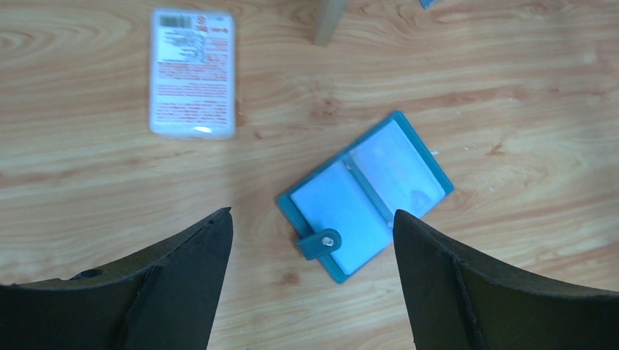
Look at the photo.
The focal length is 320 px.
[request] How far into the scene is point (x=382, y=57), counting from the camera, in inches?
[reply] About 13.0 in.
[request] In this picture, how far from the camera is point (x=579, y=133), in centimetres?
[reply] 36.9 cm.
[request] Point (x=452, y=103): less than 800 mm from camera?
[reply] Yes
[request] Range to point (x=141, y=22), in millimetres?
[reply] I'd estimate 291 mm.
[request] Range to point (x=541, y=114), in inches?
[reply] I'd estimate 14.2 in.
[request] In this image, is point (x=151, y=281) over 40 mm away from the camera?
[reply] Yes
